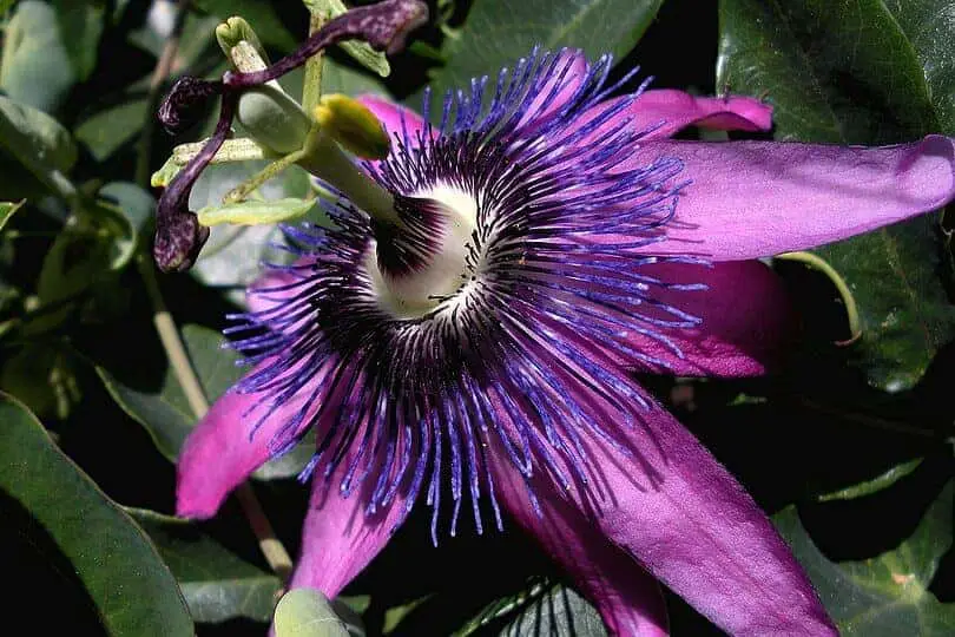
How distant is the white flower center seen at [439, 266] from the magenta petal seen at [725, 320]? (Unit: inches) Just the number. 1.2
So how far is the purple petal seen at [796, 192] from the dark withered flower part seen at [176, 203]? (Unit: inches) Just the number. 2.1
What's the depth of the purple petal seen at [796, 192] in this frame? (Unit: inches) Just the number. 5.7
